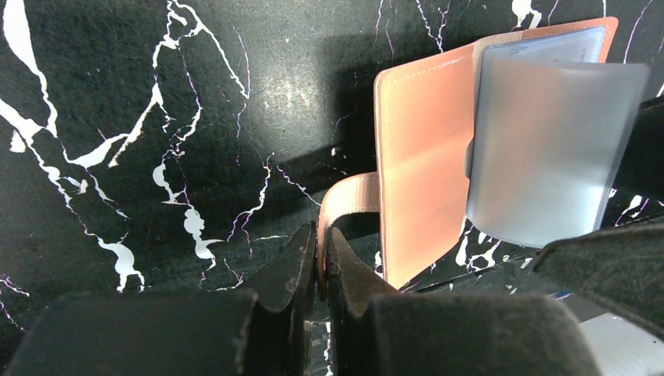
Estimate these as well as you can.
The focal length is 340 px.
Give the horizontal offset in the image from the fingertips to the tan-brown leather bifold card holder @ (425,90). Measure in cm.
4.1 centimeters right.
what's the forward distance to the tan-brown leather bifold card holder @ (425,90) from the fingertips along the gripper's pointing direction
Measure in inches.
~1.3 inches.
